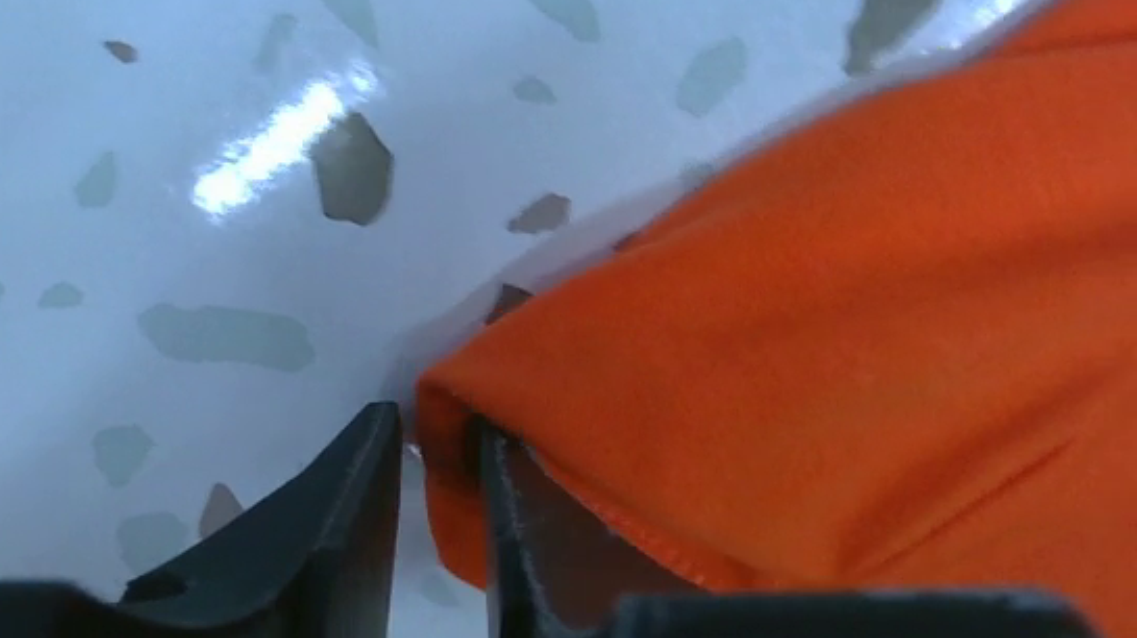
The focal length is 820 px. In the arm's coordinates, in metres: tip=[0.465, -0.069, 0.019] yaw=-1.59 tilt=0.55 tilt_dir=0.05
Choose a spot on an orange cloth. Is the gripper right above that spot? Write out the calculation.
Orange cloth: at (852, 372)
Spot straight below the gripper: (438, 420)
Error right in the picture: about 0.071 m
Error up in the picture: about 0.013 m
Picture right, in the arm's axes = (cos(yaw), sin(yaw)) = (cos(-1.59), sin(-1.59)) = (-0.019, -1.000)
Picture up, in the arm's axes = (-sin(yaw), cos(yaw)) = (1.000, -0.019)
Move = error right * picture right + error up * picture up = 0.071 * (-0.019, -1.000) + 0.013 * (1.000, -0.019) = (0.012, -0.071) m
Target = tip + move = (0.465, -0.069) + (0.012, -0.071) = (0.477, -0.140) m
Length of the move = sqrt(0.012^2 + (-0.071)^2) = 0.072 m
Lined up (within 0.02 m)? 0.072 >= 0.02, so no
